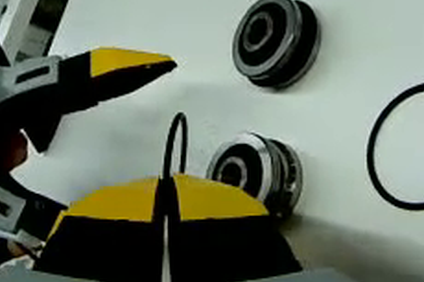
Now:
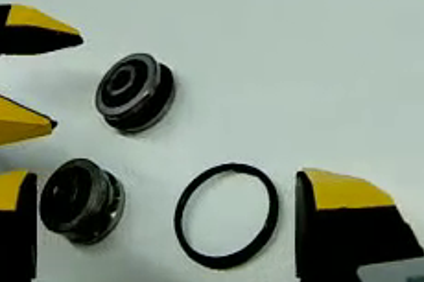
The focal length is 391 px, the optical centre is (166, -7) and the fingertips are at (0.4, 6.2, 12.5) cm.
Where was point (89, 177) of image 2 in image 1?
[255, 152]
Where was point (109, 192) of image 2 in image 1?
[282, 162]
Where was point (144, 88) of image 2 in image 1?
[287, 33]
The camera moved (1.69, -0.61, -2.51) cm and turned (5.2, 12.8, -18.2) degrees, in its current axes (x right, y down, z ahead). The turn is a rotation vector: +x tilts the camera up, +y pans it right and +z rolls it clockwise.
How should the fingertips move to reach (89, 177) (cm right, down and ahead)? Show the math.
Match in image 1: (255, 152)
Lens distortion: too large to triangulate
Depth by eye ≈ 16.4 cm
Right of the camera ≈ -3.5 cm
Down from the camera ≈ 8.5 cm
Offset = (right, down, depth) − fingertips = (-3.5, 8.5, 16.4) − (0.4, 6.2, 12.5) = (-3.9, 2.3, 3.9) cm
Would closing now pinch that exact spot? no
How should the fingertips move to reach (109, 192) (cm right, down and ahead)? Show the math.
Match in image 1: (282, 162)
Lens distortion: too large to triangulate
Depth by eye ≈ 16.2 cm
Right of the camera ≈ -2.6 cm
Down from the camera ≈ 9.2 cm
Offset = (right, down, depth) − fingertips = (-2.6, 9.2, 16.2) − (0.4, 6.2, 12.5) = (-3.0, 3.0, 3.7) cm
Would closing now pinch that exact spot? no
